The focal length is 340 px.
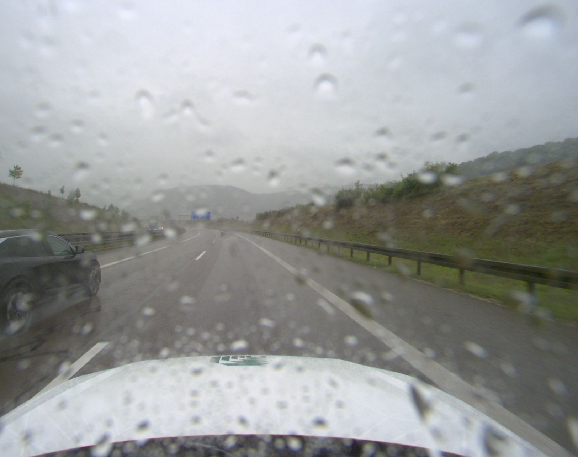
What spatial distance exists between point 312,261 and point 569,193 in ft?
32.8

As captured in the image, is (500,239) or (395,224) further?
(395,224)

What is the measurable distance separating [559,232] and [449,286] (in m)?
6.41

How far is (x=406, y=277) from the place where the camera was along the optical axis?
34.6 ft

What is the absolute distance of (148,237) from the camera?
137 feet

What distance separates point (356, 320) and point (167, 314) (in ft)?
10.4

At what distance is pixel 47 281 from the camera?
5.23 metres

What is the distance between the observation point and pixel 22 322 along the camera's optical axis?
4487mm

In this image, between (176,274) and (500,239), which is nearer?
(176,274)

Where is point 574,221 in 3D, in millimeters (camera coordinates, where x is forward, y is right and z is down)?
(13222, 9285, -232)

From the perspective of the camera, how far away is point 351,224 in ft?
109

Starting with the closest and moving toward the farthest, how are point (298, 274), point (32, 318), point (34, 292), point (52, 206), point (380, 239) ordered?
1. point (34, 292)
2. point (32, 318)
3. point (298, 274)
4. point (380, 239)
5. point (52, 206)

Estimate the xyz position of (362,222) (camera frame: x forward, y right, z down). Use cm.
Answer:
(3123, 607, -49)

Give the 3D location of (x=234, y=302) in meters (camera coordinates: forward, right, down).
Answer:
(6.92, -1.15, 1.48)

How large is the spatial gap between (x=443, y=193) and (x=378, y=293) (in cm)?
1960

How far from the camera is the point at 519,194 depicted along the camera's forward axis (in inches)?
700

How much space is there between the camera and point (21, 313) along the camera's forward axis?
14.6 ft

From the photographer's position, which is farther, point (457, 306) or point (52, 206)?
point (52, 206)

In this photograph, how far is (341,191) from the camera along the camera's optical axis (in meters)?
44.7

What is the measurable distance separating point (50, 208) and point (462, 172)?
75769 millimetres

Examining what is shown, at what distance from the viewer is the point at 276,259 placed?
1616 cm

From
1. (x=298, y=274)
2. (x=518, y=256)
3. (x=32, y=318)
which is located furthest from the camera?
(x=518, y=256)

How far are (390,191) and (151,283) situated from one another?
2792cm
